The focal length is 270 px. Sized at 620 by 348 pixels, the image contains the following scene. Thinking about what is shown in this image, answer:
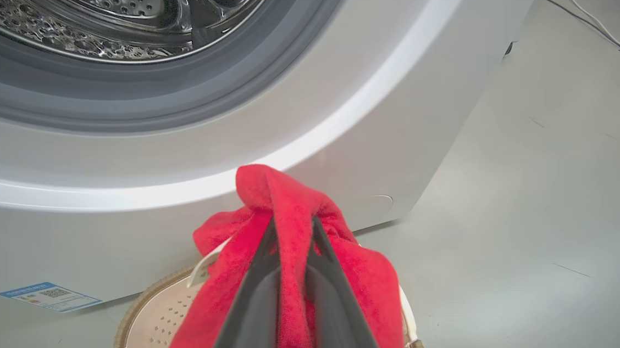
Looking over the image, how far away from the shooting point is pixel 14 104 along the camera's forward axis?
17.1 cm

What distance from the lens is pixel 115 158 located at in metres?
0.218

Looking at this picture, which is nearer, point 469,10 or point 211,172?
point 469,10

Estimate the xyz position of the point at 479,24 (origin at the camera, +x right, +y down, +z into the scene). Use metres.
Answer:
(0.114, -0.101, 0.186)

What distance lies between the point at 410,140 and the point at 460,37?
0.334ft

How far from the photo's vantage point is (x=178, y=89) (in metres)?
0.193

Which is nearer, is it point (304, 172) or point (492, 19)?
point (492, 19)

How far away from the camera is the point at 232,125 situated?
8.92 inches

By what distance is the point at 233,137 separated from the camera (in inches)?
9.28

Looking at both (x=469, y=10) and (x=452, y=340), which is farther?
(x=452, y=340)

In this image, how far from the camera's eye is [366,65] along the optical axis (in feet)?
0.689

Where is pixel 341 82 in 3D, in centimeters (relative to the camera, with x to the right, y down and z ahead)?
(2.5, -7.2, 21.8)

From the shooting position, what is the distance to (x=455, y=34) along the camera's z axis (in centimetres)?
19.2

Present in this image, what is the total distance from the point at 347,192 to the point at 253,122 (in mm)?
153

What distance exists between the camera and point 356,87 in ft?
0.734

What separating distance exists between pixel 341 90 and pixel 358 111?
0.023 m
